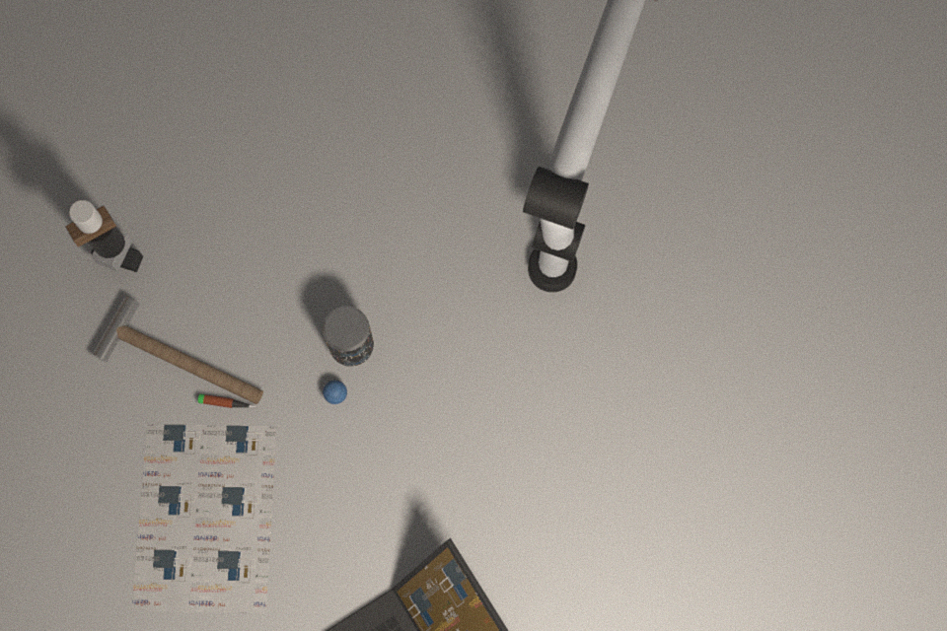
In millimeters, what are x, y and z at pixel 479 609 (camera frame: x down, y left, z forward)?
(424, -9, 1943)

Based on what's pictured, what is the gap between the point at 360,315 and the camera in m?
2.124

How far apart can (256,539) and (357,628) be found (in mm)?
214

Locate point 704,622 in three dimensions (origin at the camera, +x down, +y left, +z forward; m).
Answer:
(0.480, -0.361, 2.106)

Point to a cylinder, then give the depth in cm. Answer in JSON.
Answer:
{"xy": [85, 216], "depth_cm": 204.4}

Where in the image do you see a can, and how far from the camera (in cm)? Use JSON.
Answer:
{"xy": [348, 335], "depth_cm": 211.5}

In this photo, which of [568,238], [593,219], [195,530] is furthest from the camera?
[593,219]

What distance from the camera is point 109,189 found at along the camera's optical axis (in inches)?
90.41

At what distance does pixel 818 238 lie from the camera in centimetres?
227.8

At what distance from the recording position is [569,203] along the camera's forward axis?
1672 mm

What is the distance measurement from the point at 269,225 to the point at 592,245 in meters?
0.546

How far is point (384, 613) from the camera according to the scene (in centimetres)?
209.6

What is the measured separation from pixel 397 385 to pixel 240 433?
0.265 metres

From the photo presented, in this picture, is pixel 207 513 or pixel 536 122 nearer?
pixel 207 513

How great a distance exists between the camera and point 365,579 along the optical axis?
6.963 ft

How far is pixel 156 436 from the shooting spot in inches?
85.91

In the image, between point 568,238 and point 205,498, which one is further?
point 205,498

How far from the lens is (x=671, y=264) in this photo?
2264 mm

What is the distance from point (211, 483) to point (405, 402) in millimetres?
337
